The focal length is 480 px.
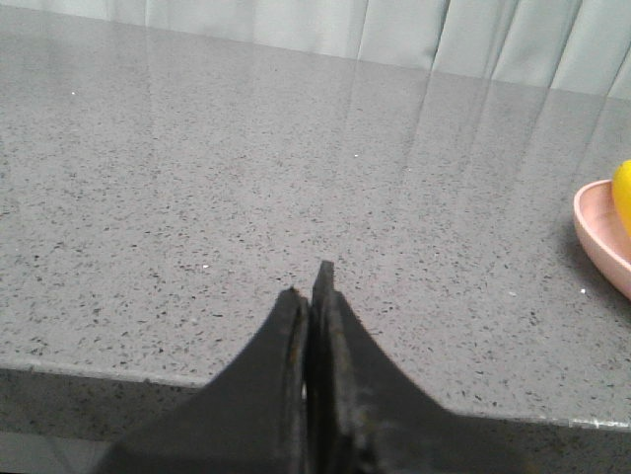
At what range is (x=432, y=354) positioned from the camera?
20.8cm

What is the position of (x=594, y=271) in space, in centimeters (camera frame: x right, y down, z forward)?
(16.4, 3.3, 28.8)

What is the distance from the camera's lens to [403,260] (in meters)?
0.268

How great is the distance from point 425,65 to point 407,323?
607mm

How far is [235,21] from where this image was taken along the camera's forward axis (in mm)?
720

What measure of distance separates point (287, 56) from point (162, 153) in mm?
390

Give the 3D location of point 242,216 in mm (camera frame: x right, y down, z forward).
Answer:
(-44, 1, 284)

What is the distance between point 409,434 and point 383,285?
0.186 metres

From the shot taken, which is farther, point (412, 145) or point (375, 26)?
point (375, 26)

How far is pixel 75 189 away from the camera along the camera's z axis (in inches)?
11.25

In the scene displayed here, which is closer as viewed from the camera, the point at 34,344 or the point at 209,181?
the point at 34,344

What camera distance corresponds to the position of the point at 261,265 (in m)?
0.246

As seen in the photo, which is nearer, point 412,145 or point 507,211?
point 507,211

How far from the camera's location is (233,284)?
22.9 centimetres

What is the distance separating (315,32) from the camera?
727 millimetres

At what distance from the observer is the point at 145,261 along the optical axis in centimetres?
23.6

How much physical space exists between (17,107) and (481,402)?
0.388 m

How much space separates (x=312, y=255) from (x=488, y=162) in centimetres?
23.6

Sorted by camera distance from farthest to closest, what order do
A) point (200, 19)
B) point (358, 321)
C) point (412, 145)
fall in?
1. point (200, 19)
2. point (412, 145)
3. point (358, 321)

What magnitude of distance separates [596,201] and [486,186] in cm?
7.6

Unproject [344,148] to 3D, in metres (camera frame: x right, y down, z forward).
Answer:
(0.024, -0.056, 0.406)

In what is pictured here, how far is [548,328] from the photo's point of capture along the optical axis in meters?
0.235

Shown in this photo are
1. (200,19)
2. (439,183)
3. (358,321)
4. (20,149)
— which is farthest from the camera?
(200,19)
